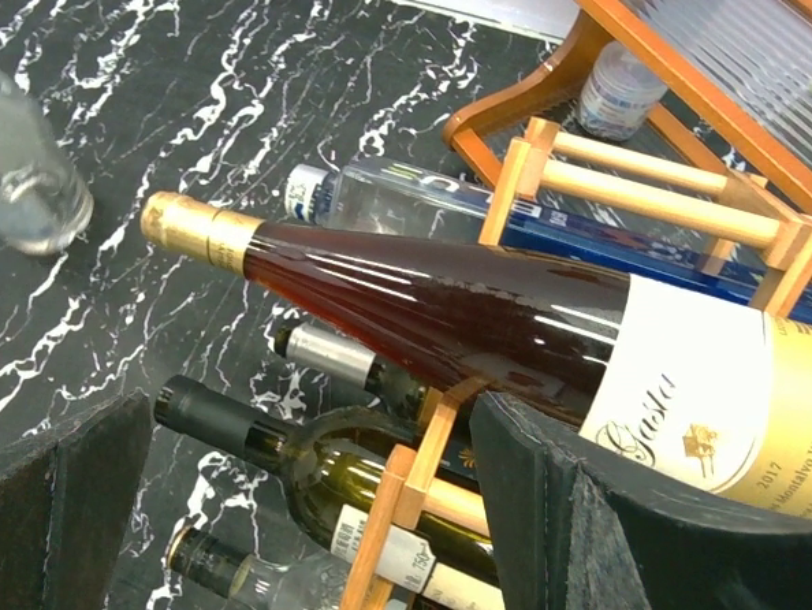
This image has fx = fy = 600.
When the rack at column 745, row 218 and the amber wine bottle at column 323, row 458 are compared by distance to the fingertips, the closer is the amber wine bottle.
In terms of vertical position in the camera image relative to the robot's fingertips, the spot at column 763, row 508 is further down.
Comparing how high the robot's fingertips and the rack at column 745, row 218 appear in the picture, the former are lower.
